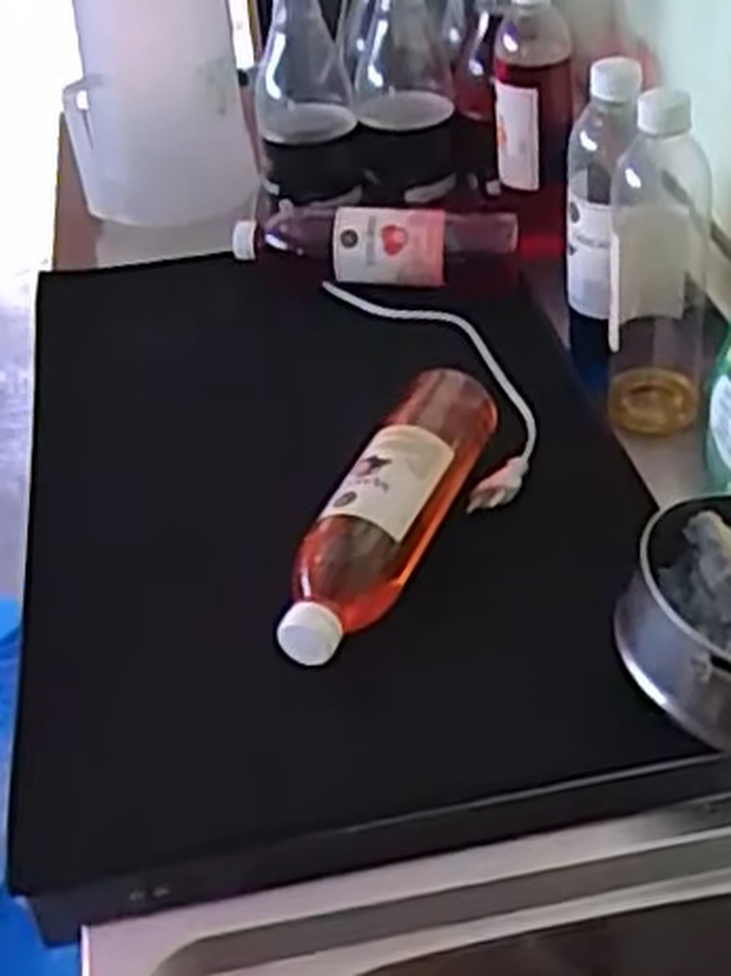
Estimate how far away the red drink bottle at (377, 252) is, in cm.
103.1
